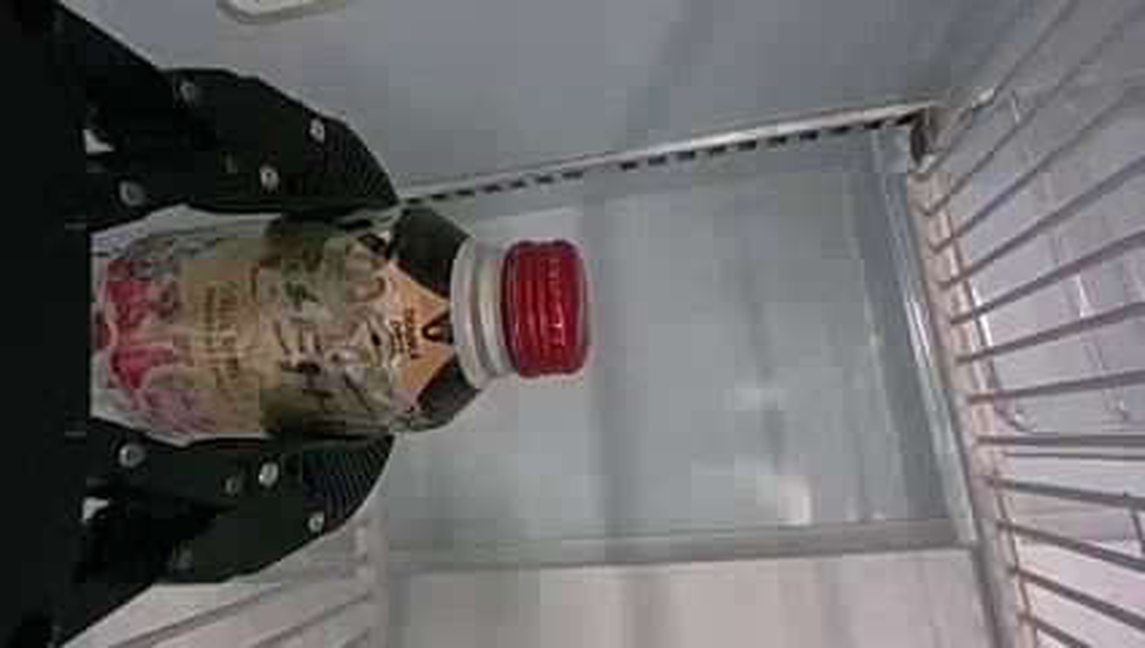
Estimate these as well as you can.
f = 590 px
> How far are the red cap located at 546,303 and the red-capped bottle located at 287,328 from each other? Round it.
A string stretched from the red cap located at 546,303 to the red-capped bottle located at 287,328 would measure 3 in.
> With the gripper opened to 0.33 in, will the red cap fit between the fingers? True or false?
false
> What depth does the camera see the red-capped bottle at? Round it.
Looking through the camera, the red-capped bottle is about 6 in away.
